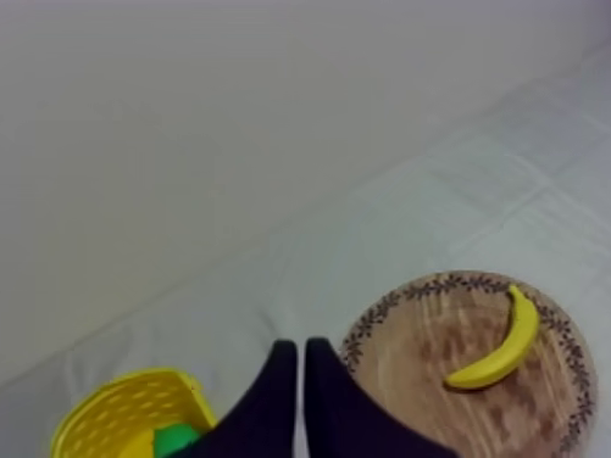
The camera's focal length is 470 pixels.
Checking: how far is pixel <112, 95> from my camera right now, in m? Answer in JSON.
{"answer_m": 0.475}

distance from camera to pixel <500, 23>, in m? Answer in JSON.
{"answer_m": 0.730}

Pixel <164, 124> is how far from the camera, in m? Answer in JSON.
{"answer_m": 0.527}

Camera-wise, pixel <555, 413> or pixel <45, 352>, which is closer? Answer in JSON.
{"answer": "pixel <555, 413>"}

Find the distance between pixel <79, 228> and the camera. (in m) Answer in JSON.
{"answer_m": 0.530}

